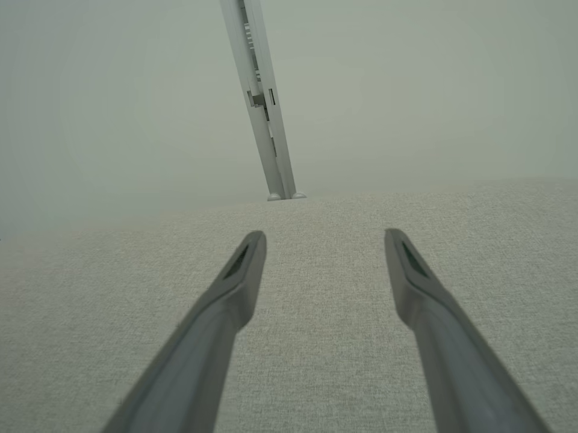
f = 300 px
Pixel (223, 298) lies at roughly 8cm from the camera.
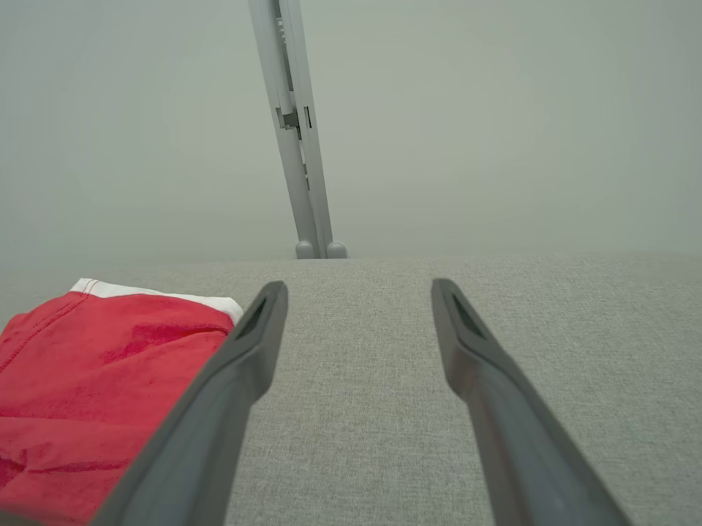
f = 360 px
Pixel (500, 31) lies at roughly 52cm from the camera.
